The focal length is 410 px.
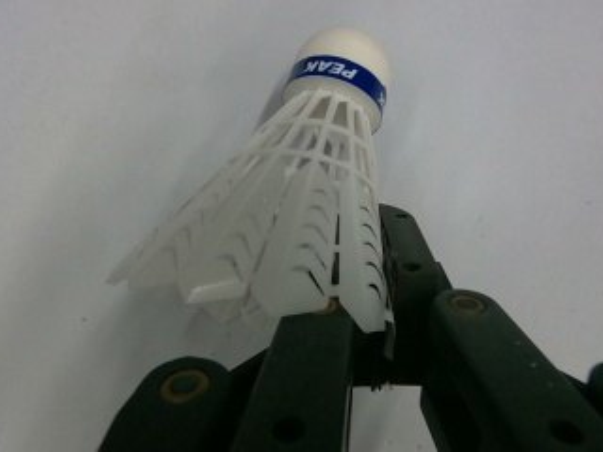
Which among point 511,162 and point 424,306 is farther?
point 511,162

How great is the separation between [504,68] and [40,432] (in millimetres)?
168

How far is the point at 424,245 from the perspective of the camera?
88 mm

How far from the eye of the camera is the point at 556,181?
11.6cm

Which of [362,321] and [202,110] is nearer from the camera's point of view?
[362,321]

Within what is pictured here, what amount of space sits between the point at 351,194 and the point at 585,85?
3.65 inches

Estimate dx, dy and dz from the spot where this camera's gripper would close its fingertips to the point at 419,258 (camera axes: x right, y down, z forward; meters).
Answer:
(0.006, -0.001, -0.029)

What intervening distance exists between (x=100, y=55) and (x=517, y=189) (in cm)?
13.1

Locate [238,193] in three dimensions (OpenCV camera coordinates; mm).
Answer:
(-12, -7, 83)

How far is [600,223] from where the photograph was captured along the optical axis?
113 millimetres

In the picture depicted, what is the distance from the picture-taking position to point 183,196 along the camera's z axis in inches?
4.76

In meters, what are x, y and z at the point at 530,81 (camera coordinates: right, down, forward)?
(0.070, -0.044, 0.120)

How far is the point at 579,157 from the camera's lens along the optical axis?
0.116 m

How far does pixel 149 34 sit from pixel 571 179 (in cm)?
13.5

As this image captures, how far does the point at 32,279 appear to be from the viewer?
0.393 feet

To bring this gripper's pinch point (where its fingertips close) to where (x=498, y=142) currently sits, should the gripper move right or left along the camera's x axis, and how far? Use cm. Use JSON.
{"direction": "right", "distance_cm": 4.1}

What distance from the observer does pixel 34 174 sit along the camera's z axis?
124mm

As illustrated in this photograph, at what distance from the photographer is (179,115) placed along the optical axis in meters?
0.124

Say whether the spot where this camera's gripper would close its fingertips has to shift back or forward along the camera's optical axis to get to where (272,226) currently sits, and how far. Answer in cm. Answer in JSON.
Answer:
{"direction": "back", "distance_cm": 3.1}

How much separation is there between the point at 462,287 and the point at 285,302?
6.1 cm

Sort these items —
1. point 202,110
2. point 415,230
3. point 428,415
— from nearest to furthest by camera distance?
1. point 428,415
2. point 415,230
3. point 202,110

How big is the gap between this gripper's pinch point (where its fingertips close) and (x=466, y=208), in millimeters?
33

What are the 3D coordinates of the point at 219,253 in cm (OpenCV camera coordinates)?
(-1.6, 0.5, 8.1)

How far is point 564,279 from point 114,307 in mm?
128

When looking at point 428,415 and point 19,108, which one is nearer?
point 428,415

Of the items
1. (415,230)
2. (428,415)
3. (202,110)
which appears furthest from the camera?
(202,110)

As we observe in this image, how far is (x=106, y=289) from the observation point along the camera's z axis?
0.119 metres
